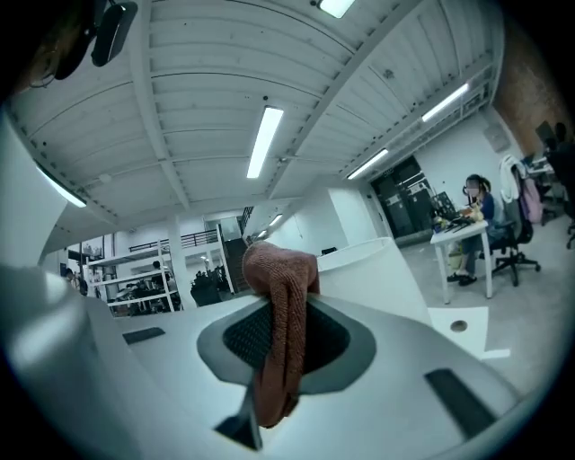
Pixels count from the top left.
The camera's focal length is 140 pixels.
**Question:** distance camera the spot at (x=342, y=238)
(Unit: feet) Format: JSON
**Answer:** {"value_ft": 10.4}

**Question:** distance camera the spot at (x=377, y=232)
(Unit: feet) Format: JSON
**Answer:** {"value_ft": 12.0}

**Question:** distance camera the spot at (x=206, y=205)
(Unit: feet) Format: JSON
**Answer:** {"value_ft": 9.5}

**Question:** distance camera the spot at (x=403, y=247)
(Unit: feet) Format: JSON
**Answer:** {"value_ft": 11.5}

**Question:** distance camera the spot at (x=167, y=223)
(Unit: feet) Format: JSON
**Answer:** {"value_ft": 7.9}

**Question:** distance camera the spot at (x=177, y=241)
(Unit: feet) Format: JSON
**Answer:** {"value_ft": 8.0}

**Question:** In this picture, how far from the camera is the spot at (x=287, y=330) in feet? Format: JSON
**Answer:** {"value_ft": 0.3}

